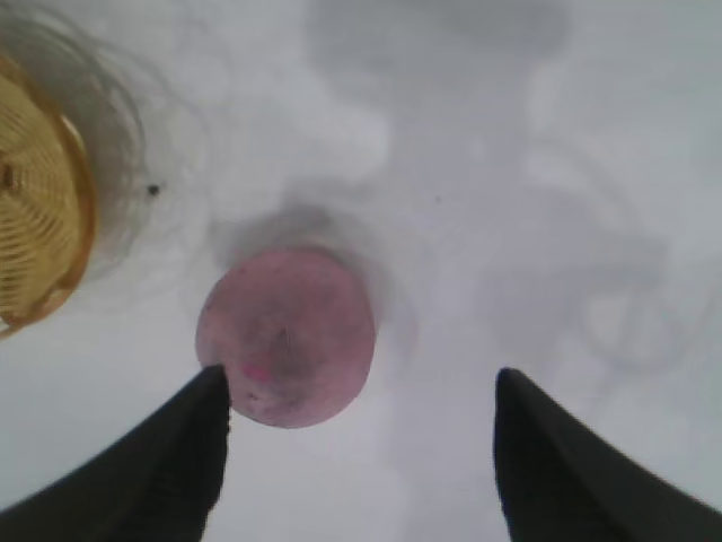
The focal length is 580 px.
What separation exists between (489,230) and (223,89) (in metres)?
0.118

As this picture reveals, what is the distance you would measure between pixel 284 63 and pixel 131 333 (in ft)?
0.442

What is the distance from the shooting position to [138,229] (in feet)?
0.805

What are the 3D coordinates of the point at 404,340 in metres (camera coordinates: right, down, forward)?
(0.017, 0.034, 0.242)

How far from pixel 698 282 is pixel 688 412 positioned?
0.054 metres

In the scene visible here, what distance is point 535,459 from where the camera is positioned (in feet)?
0.321

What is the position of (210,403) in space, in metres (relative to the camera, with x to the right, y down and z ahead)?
(-0.028, 0.026, 0.105)

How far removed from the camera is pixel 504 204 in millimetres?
224

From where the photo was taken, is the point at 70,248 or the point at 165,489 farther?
the point at 70,248

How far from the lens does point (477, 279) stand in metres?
0.232

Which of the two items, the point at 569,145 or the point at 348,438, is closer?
the point at 569,145

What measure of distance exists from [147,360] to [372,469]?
11.2cm

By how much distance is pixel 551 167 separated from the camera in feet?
0.716

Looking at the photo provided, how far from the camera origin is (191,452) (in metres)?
0.097

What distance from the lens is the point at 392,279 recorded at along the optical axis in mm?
237

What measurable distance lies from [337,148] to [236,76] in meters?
0.048

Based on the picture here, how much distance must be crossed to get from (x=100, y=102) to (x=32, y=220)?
0.054 m

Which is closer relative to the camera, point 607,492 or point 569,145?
point 607,492

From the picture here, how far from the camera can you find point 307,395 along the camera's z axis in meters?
0.192

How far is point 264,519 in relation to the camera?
10.80 inches

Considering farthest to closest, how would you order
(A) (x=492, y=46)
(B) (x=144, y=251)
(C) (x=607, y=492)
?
(B) (x=144, y=251) > (A) (x=492, y=46) > (C) (x=607, y=492)

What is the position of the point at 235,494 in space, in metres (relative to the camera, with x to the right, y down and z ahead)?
(-0.061, 0.110, 0.273)

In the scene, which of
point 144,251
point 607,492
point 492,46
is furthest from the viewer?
point 144,251
